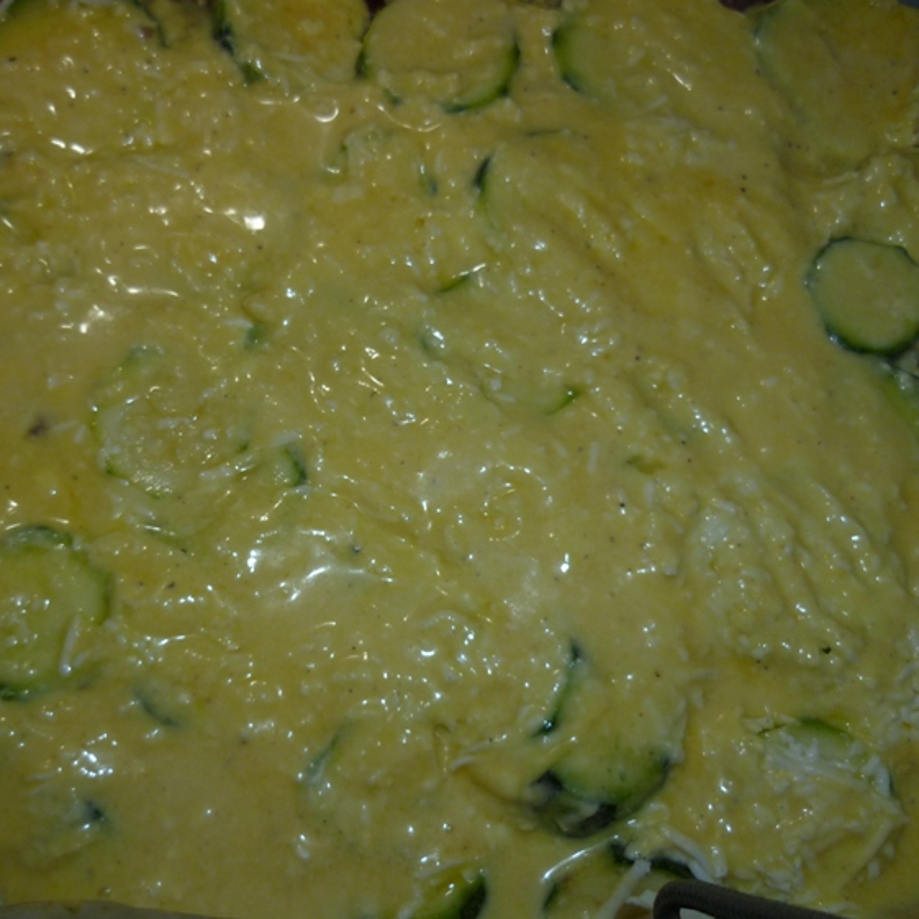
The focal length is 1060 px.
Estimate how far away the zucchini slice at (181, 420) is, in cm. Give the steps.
Endpoints: (90, 420), (252, 420)
Actual size ≈ 4.6 cm
Apparent size = 252 - 90 = 162 px
Depth = focal length · actual size / apparent size = 1060 · 4.6 / 162 = 30.1 cm
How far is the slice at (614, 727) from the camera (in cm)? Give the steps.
Endpoints: (633, 674), (575, 838)
Actual size ≈ 4.6 cm
Apparent size = √((633 - 575)² + (838 - 674)²) = 174 px
Depth = focal length · actual size / apparent size = 1060 · 4.6 / 174 = 28.0 cm
